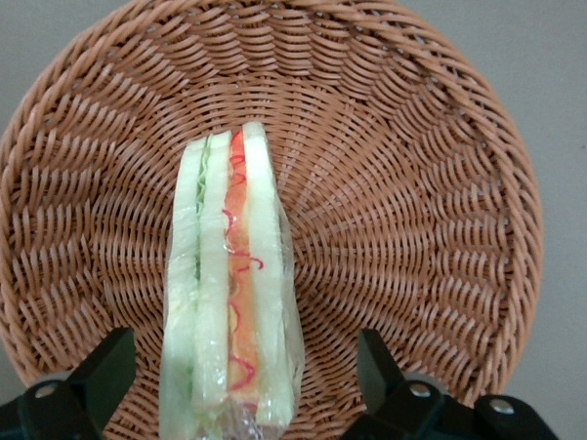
Measure how far the sandwich at (230, 297) is from the gripper's fingertips. Answer in mm. Roughly is fine.
26 millimetres.
